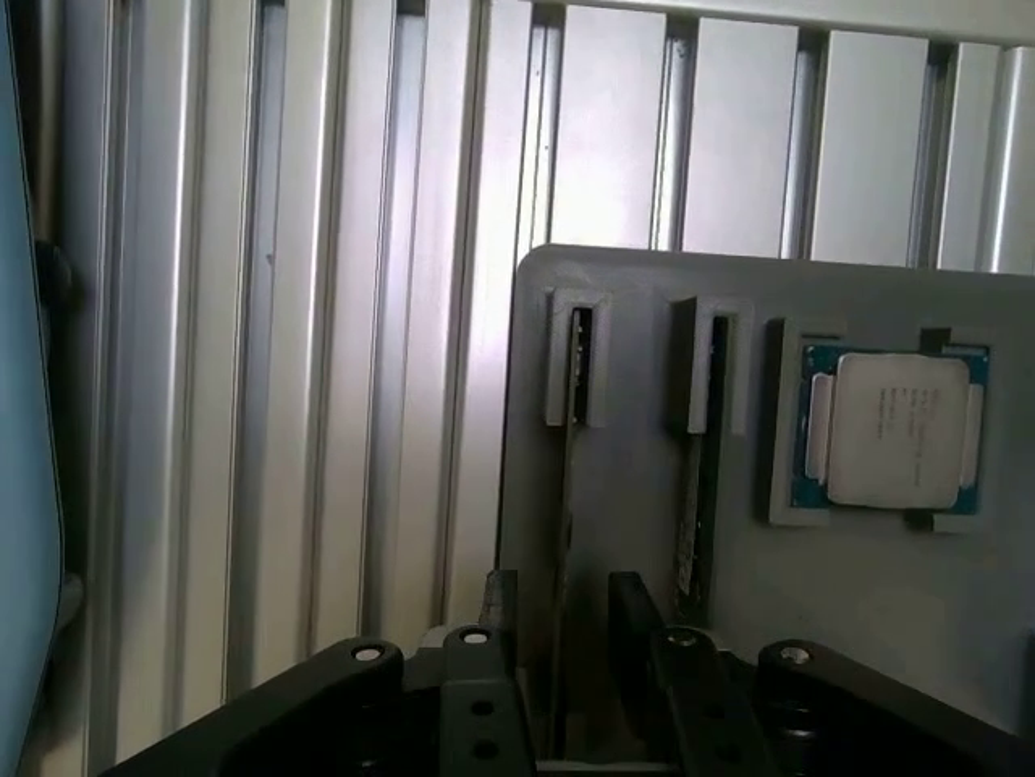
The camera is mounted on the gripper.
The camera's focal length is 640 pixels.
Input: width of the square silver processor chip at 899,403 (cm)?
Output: 3.8
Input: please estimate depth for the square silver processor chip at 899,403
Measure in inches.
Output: 6.8
